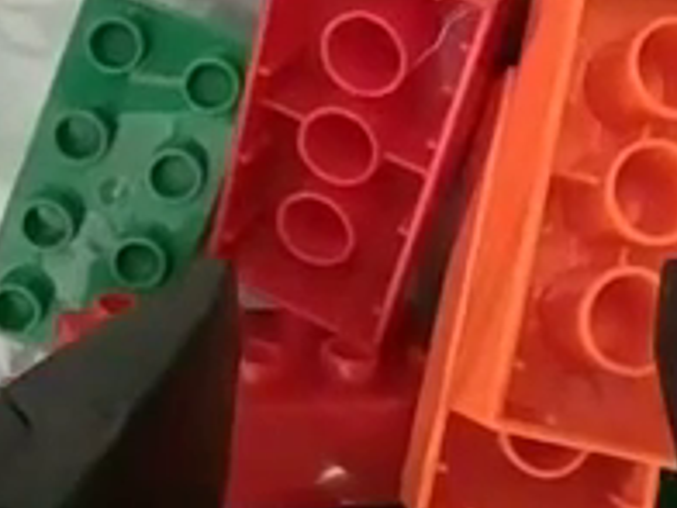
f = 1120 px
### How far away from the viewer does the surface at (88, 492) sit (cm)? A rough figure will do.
I'd estimate 7 cm.

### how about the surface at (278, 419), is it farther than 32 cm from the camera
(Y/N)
N

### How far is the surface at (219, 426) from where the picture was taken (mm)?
Roughly 99 mm from the viewpoint.

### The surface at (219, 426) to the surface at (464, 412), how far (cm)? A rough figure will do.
About 5 cm, straight-line.

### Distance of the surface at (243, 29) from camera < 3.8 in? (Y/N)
N

